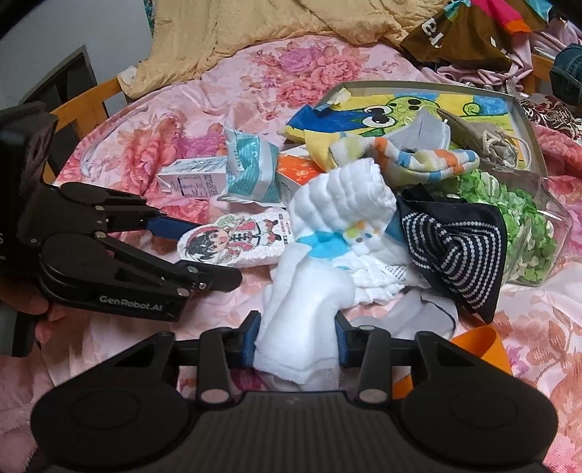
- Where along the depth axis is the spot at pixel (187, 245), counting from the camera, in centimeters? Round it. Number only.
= 21
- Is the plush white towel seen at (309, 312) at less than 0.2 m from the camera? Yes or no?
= Yes
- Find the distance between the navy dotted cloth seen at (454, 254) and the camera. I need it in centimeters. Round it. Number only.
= 14
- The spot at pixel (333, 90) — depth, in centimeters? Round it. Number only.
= 46
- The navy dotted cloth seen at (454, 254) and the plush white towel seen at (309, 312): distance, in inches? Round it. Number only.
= 4
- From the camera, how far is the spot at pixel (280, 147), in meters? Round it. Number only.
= 0.40
